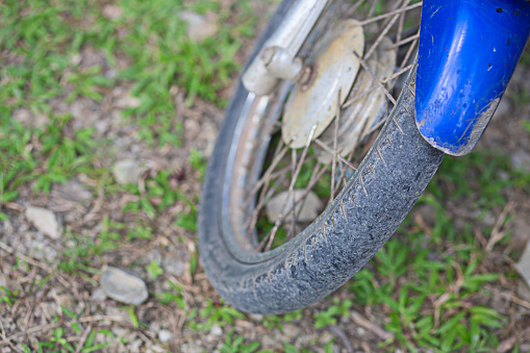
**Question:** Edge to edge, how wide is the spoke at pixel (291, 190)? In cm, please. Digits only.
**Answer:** 0.3

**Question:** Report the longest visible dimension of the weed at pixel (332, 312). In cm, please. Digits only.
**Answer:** 4.7

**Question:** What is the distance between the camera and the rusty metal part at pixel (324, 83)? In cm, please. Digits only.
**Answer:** 66.6

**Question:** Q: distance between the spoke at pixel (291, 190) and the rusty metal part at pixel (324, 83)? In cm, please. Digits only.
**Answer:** 10.9

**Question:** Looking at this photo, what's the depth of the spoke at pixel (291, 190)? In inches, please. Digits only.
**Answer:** 26.2

